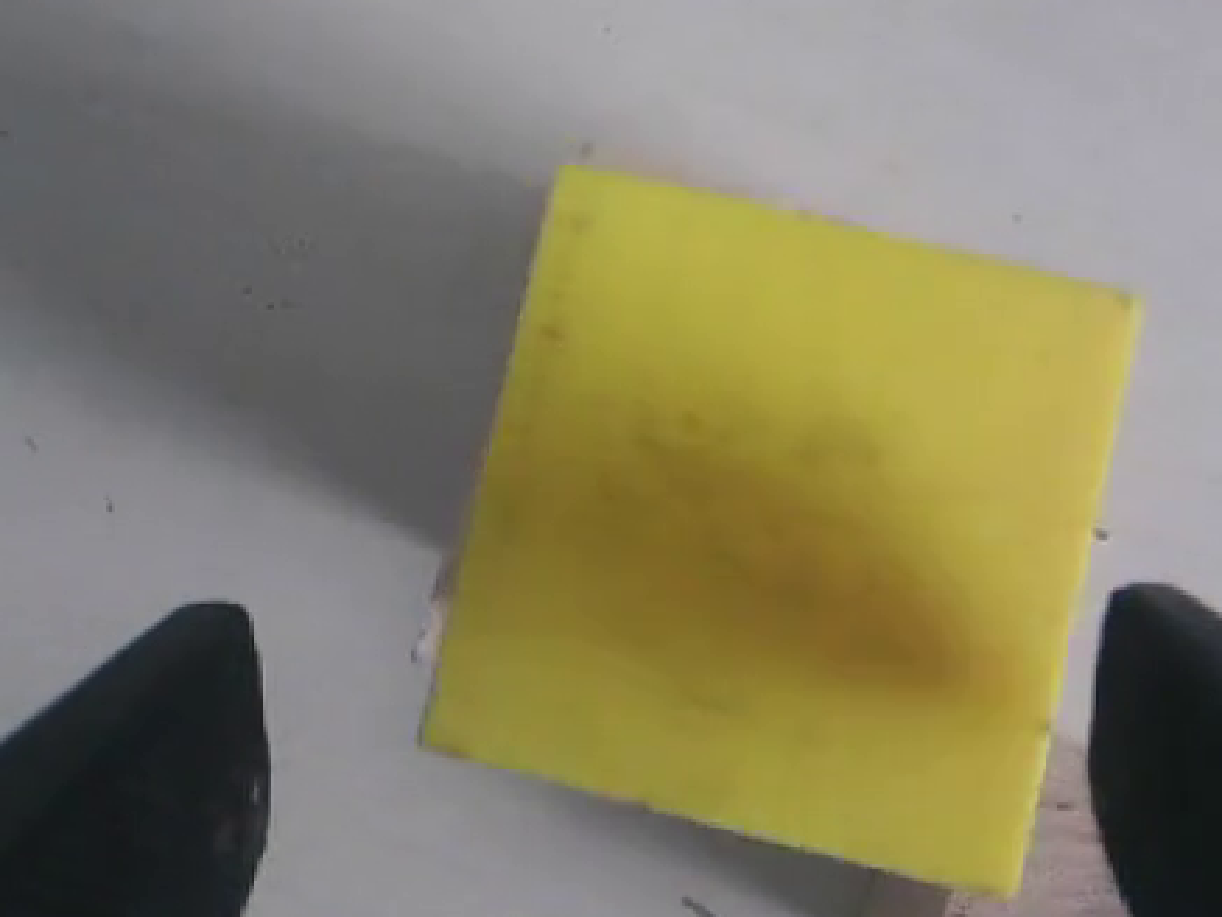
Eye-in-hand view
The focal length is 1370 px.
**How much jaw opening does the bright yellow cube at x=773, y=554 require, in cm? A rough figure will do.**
6 cm

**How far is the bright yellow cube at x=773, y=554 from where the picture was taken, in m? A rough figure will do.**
0.14 m

